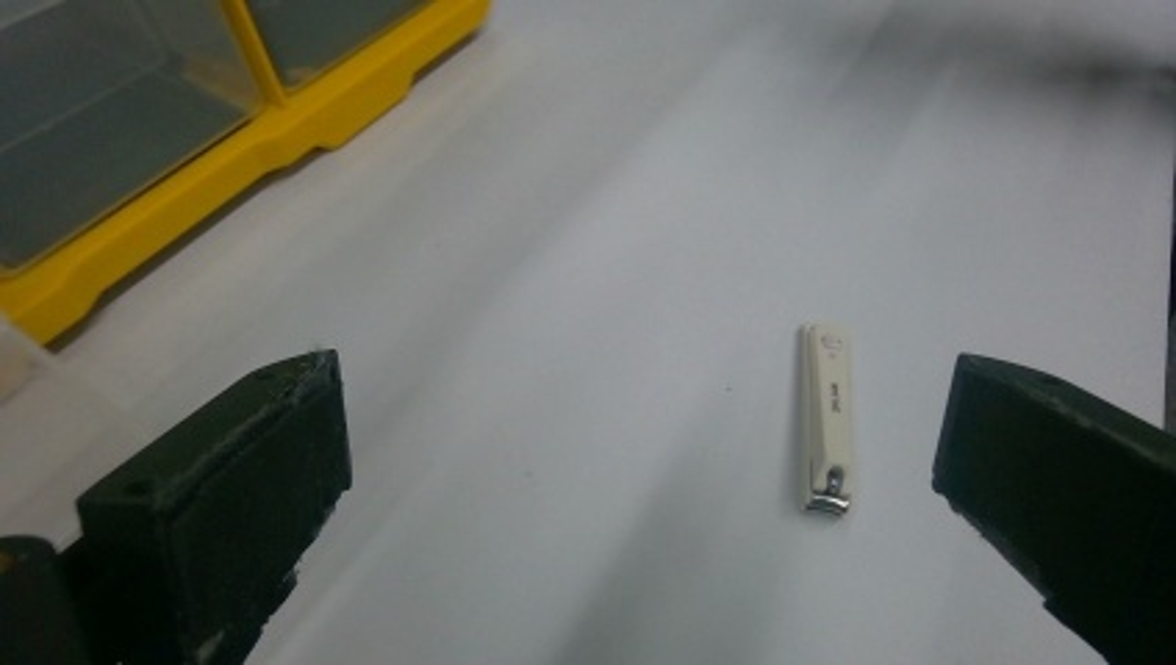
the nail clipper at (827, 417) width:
1.5 cm
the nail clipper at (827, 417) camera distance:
18.9 cm
